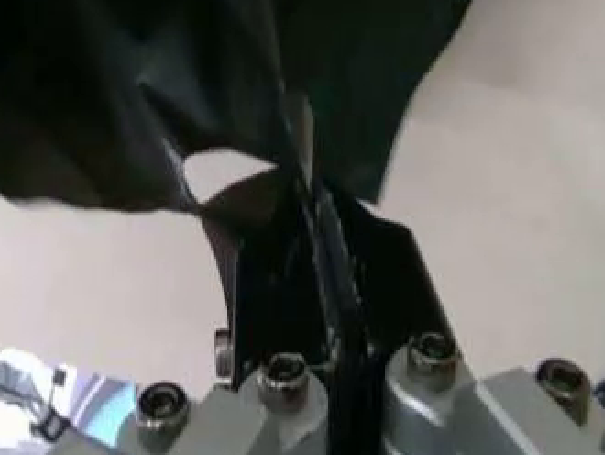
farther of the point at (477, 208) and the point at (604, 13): The point at (477, 208)
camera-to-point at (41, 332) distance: 61.1 centimetres
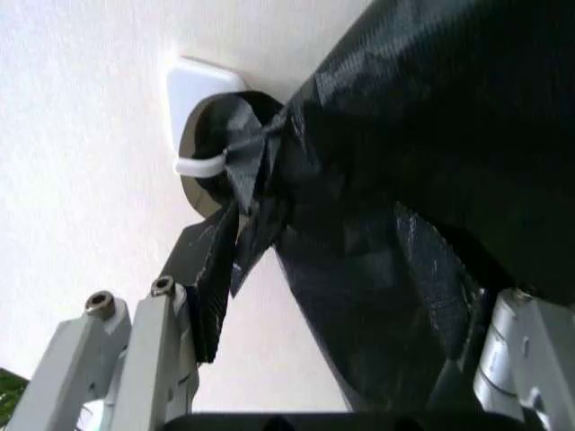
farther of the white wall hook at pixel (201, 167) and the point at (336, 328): The point at (336, 328)
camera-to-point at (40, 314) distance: 36.9 centimetres
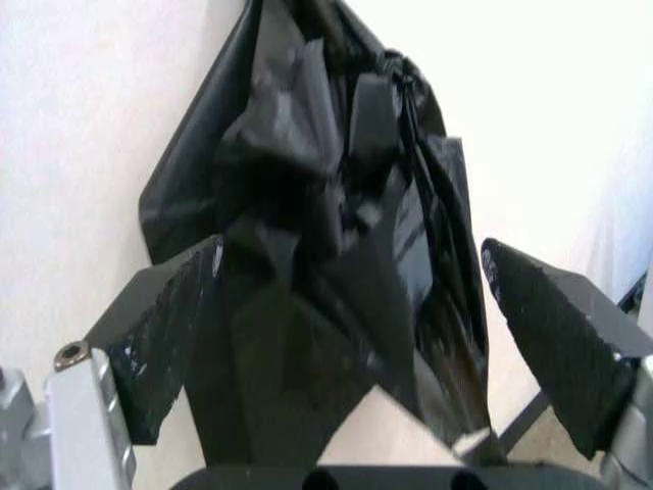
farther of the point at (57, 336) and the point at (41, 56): The point at (57, 336)
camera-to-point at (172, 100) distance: 27.1 centimetres
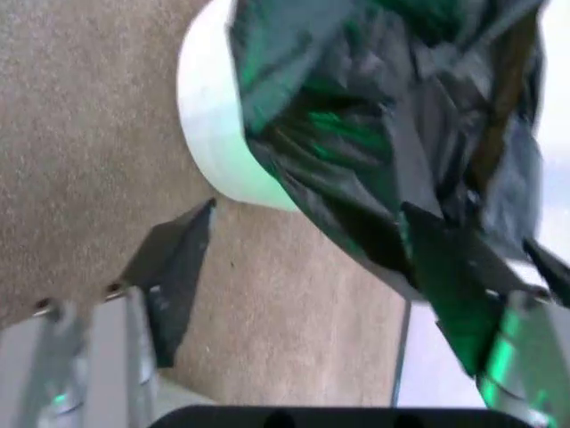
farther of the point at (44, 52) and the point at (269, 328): The point at (269, 328)
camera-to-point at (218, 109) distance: 29.1 centimetres
